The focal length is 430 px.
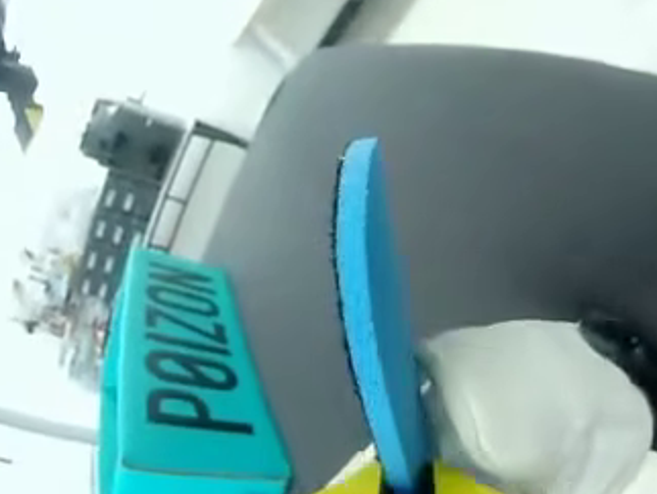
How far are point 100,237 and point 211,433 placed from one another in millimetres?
2559

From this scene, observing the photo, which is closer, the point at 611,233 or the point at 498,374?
the point at 498,374

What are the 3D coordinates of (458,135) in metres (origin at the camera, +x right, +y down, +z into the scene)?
(0.094, -0.085, 0.307)

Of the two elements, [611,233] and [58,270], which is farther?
[58,270]

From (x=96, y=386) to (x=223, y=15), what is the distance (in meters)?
2.92

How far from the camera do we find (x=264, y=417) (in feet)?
1.32

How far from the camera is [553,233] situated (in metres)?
0.21

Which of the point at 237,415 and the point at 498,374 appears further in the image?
the point at 237,415

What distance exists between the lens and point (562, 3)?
1272mm

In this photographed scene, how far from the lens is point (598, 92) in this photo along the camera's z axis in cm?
20.9

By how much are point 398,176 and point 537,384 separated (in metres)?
0.27

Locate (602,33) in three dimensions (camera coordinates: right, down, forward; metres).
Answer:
(0.837, -0.734, 1.069)

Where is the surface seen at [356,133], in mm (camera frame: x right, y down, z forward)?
(26, -121, 449)

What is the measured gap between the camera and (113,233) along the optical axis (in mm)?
2523

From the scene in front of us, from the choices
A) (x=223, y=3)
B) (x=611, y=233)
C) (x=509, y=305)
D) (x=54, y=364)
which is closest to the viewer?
(x=611, y=233)

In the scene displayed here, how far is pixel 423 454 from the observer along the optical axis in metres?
0.10

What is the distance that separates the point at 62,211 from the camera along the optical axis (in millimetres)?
2427

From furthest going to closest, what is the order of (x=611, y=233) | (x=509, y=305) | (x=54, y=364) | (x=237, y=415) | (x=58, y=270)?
(x=54, y=364), (x=58, y=270), (x=237, y=415), (x=509, y=305), (x=611, y=233)

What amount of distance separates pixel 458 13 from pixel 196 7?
1.69 metres

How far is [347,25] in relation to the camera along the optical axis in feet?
9.48

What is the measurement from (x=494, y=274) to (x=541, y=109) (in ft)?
0.38

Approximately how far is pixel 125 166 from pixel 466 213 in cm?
253.1

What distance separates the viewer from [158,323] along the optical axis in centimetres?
46.2
